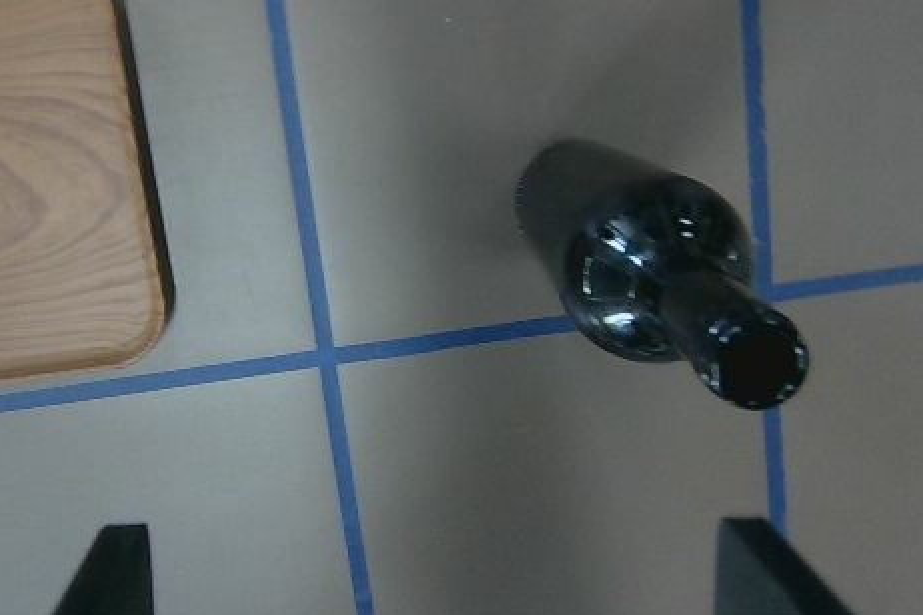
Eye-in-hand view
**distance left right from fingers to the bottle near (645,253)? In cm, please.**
9.0 centimetres right

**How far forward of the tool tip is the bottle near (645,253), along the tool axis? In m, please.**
Around 0.177 metres

